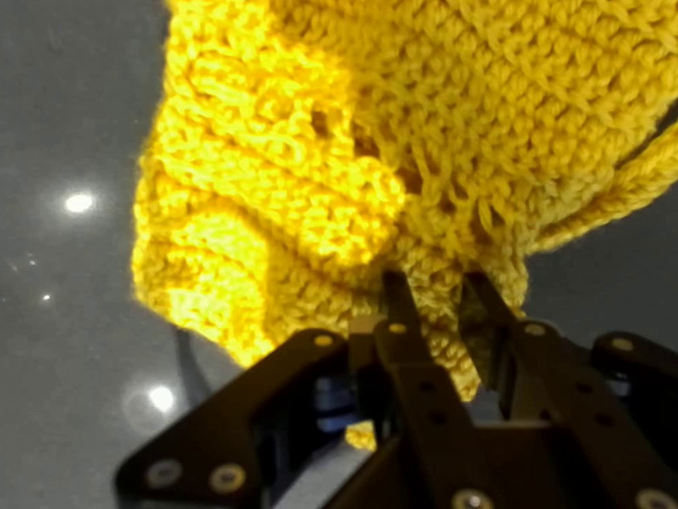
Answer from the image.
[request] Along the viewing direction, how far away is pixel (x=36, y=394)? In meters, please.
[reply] Somewhere near 0.26 m.
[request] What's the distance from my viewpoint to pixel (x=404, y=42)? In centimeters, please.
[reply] Its depth is about 15 cm.
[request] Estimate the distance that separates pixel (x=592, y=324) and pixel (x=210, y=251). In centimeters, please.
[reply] Approximately 14 cm.
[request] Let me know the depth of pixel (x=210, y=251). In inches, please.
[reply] It's roughly 7 in from the lens.
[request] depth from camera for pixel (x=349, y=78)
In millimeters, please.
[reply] Roughly 157 mm from the viewpoint.
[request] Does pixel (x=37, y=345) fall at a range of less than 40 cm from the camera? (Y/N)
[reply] Y.
